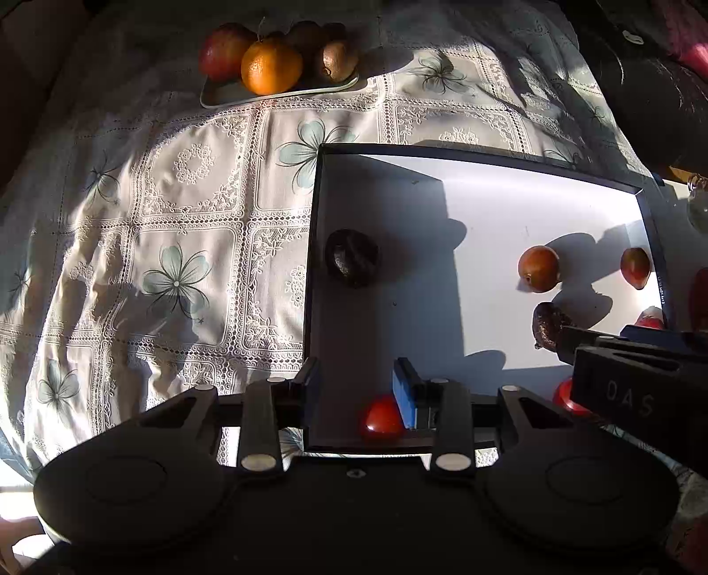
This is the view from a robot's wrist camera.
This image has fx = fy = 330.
Less than 3 centimetres between the lens and the spot at pixel (625,374)? (yes/no) -> no
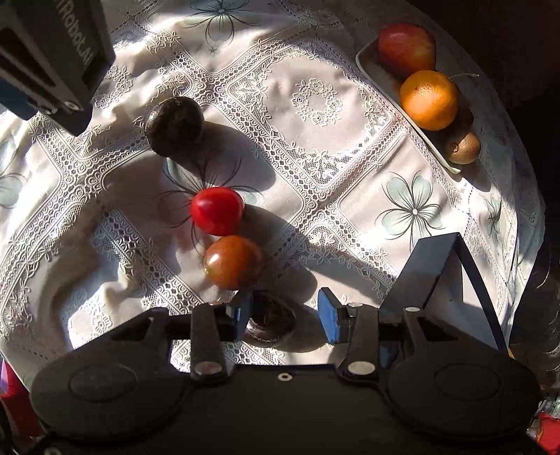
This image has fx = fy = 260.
Less than 20 centimetres between the lens and the spot at pixel (190,290)? (yes/no) -> yes
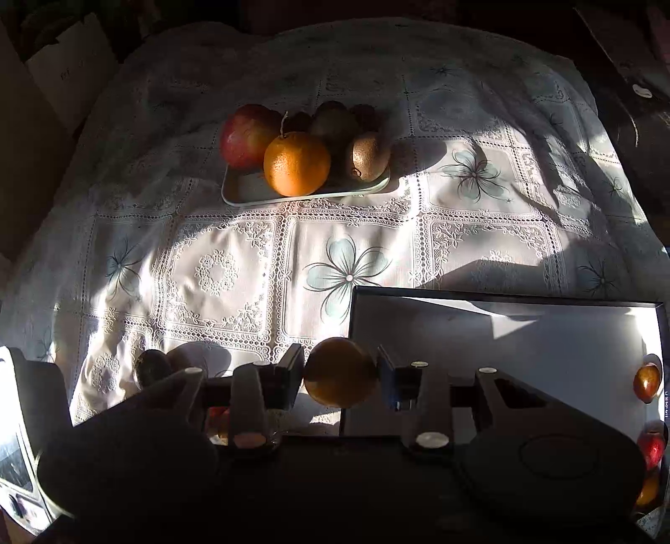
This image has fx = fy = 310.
Less than 21 centimetres between the lens and the spot at pixel (233,304)? (yes/no) -> no
